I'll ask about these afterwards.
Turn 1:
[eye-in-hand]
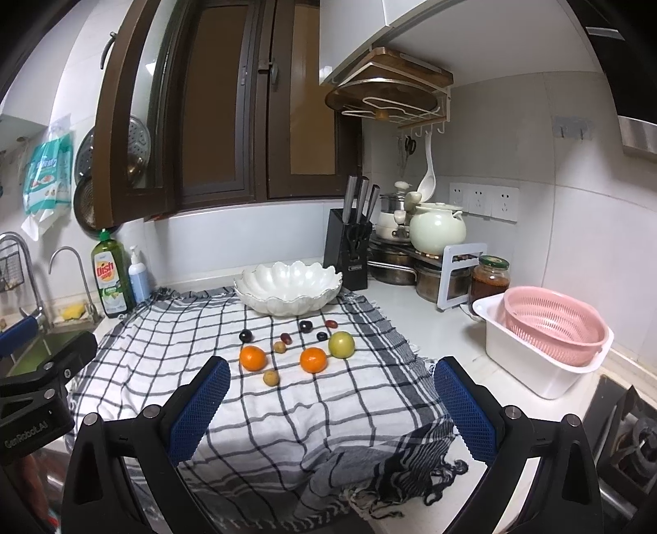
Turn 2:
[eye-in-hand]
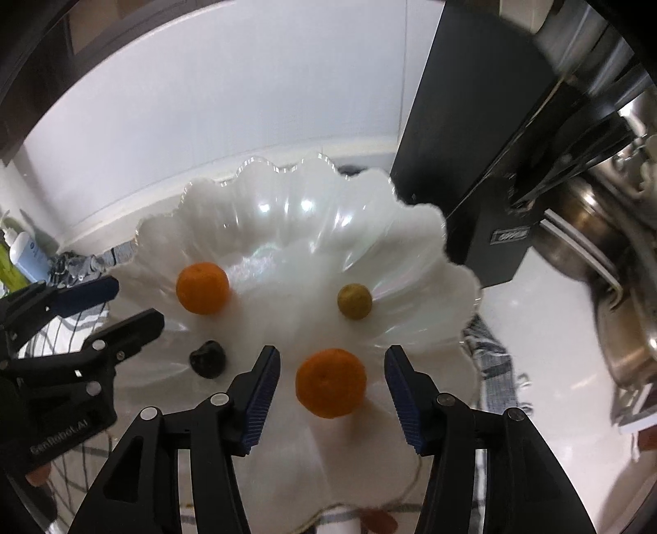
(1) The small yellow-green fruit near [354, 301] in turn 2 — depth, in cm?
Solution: 18.3 centimeters
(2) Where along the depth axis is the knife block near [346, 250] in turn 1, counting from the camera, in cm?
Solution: 69.9 centimeters
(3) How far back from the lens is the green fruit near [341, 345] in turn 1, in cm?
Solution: 43.0 centimeters
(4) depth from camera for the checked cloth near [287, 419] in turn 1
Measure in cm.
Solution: 30.5 centimeters
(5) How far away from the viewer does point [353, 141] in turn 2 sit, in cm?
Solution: 26.6 centimeters
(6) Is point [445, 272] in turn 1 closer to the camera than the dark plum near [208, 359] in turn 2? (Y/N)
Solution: N
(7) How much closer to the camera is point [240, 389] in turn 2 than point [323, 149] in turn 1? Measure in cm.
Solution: 74.9 centimeters
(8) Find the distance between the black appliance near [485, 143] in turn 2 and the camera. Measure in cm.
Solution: 10.8 centimeters
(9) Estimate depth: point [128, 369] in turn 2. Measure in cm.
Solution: 14.1 centimeters
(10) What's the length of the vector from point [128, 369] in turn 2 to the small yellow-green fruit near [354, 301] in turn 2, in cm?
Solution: 18.7 centimeters
